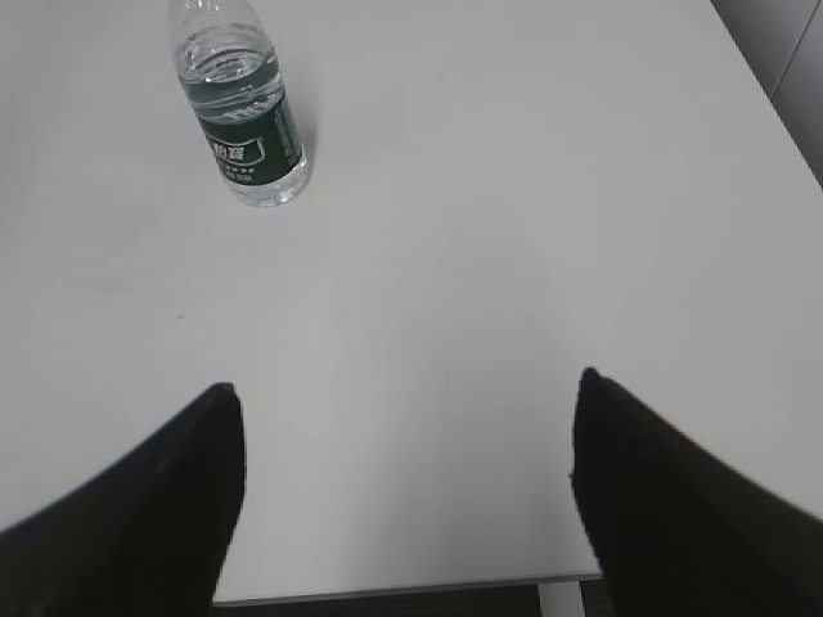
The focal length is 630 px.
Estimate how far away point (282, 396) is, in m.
0.359
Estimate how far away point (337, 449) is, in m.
0.339
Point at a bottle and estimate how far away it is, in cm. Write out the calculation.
Position in the image: (242, 108)
Edge pixels: (194, 112), (284, 85)
Apparent size = √((284 − 194)² + (112 − 85)²) = 94 px
True size ≈ 5.6 cm
Depth = focal length × true size / apparent size = 630 × 5.6 / 94 = 37.5 cm
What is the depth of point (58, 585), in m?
0.062
